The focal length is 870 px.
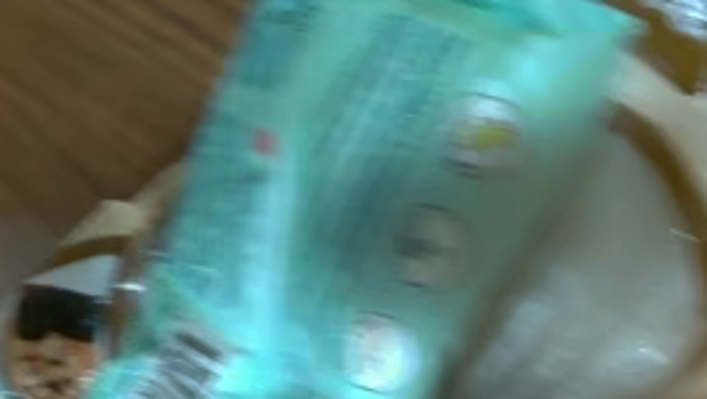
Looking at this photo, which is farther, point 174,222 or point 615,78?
point 174,222

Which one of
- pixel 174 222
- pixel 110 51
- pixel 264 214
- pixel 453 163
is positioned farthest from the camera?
pixel 110 51

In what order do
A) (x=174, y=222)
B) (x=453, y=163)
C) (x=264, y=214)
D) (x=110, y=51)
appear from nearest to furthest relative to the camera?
(x=453, y=163)
(x=264, y=214)
(x=174, y=222)
(x=110, y=51)

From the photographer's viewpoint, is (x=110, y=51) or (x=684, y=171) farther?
(x=110, y=51)

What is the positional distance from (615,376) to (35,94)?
0.198 metres

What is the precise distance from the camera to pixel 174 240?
18.2 centimetres

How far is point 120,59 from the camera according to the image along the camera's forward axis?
0.255m

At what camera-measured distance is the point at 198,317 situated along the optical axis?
17.7 centimetres

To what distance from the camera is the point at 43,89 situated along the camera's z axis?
269 millimetres

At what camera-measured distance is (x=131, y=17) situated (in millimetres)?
254

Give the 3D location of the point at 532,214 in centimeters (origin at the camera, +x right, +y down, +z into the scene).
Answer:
(2.9, 0.3, 14.3)

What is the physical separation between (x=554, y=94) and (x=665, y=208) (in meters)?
0.033

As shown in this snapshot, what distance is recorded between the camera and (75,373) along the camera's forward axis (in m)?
0.219

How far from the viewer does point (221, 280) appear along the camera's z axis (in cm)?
17.3

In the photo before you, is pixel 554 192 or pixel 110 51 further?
pixel 110 51

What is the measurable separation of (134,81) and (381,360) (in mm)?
145

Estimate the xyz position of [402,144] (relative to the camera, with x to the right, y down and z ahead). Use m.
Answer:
(0.008, -0.009, 0.143)

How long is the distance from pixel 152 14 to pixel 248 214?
11.0 centimetres

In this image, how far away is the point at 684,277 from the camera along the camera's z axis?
152 mm

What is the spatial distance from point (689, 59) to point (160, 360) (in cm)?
11.8

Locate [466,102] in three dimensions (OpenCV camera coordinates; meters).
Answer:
(0.018, -0.015, 0.139)

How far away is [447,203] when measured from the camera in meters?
0.139

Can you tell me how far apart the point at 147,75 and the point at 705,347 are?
16.7 centimetres
